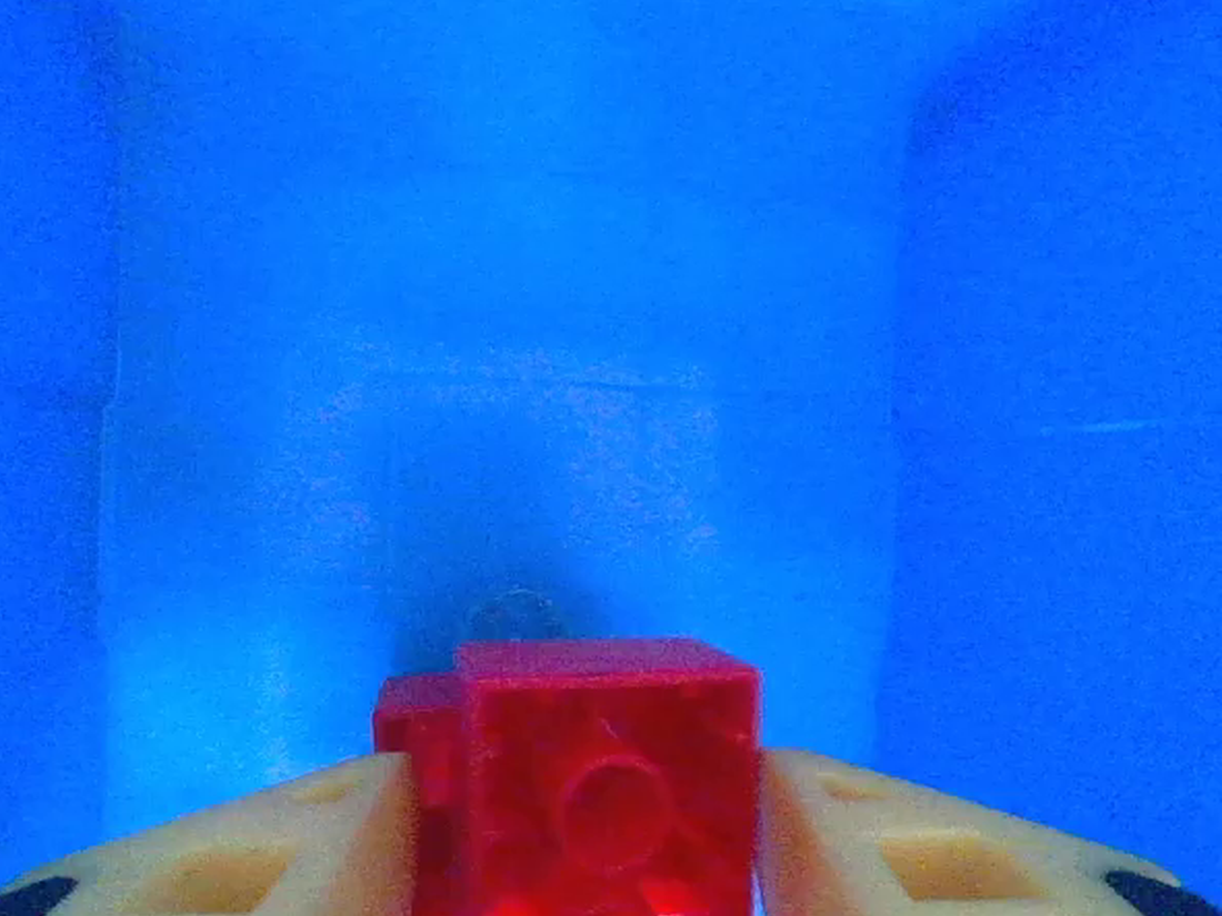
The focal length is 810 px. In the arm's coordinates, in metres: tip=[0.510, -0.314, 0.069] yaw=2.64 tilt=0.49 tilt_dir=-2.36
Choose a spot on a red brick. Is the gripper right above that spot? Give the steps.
Red brick: at (615, 790)
Where the gripper would land: (581, 796)
Error right in the picture ≈ 0.001 m
Error up in the picture ≈ 0.004 m
Picture right, in the arm's axes = (cos(yaw), sin(yaw)) = (cos(2.64), sin(2.64)) = (-0.877, 0.481)
Picture up, in the arm's axes = (-sin(yaw), cos(yaw)) = (-0.481, -0.877)
Move = error right · picture right + error up · picture up = 0.001 · (-0.877, 0.481) + 0.004 · (-0.481, -0.877) = (-0.003, -0.003) m
Goal = tip + move = (0.510, -0.314) + (-0.003, -0.003) = (0.507, -0.317) m
Length of the move = √((-0.003)² + (-0.003)²) = 0.004 m
Lined up (within 0.02 m)? 0.004 < 0.02, so yes
